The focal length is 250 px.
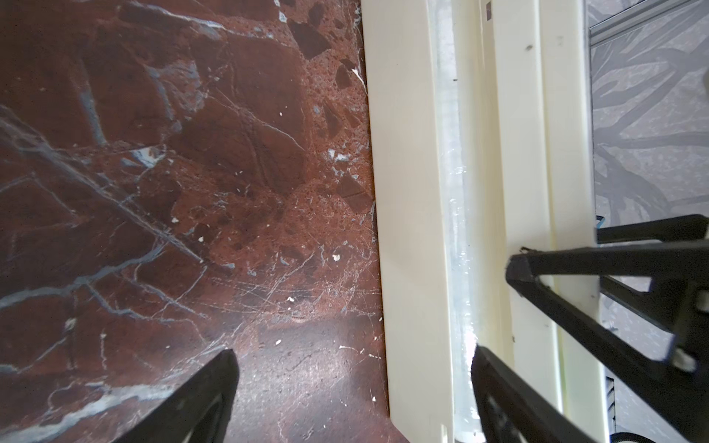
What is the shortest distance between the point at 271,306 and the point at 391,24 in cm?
19.9

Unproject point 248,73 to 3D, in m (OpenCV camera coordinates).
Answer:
(-0.065, -0.086, 0.156)

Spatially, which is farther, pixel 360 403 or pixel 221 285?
pixel 360 403

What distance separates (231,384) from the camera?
9.2cm

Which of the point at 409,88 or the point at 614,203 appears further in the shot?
the point at 614,203

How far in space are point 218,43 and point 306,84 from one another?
0.183 feet

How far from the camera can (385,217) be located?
197 millimetres

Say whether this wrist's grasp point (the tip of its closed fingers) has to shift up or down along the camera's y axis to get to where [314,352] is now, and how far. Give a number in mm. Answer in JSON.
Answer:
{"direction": "down", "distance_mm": 36}

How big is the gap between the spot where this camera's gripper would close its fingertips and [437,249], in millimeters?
87

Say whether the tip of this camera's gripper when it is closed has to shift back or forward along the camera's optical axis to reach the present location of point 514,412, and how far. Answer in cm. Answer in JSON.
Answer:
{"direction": "back", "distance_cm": 2.6}

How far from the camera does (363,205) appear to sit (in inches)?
7.90

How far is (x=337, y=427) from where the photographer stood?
0.597 ft

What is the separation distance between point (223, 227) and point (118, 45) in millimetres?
97

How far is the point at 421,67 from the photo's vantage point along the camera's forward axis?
0.516ft

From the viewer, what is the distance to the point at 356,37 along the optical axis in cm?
20.1

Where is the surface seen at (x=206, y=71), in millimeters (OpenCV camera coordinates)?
(-84, -81, 143)

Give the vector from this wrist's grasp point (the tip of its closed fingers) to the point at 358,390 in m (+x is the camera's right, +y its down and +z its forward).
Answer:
(0.004, 0.073, 0.098)

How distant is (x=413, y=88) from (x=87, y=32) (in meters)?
0.172

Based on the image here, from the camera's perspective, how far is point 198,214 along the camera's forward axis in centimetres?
14.0

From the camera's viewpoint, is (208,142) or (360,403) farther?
(360,403)

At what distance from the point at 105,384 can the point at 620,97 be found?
0.891 meters

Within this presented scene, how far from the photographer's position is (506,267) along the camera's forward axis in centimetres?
14.7

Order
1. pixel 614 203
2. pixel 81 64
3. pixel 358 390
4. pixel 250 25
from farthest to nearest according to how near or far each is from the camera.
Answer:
pixel 614 203, pixel 358 390, pixel 250 25, pixel 81 64

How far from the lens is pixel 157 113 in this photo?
0.131 meters

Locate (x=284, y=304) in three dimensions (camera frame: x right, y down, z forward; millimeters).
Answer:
(-45, 52, 164)

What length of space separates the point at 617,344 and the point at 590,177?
0.073 meters

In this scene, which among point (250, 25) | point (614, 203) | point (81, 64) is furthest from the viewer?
point (614, 203)
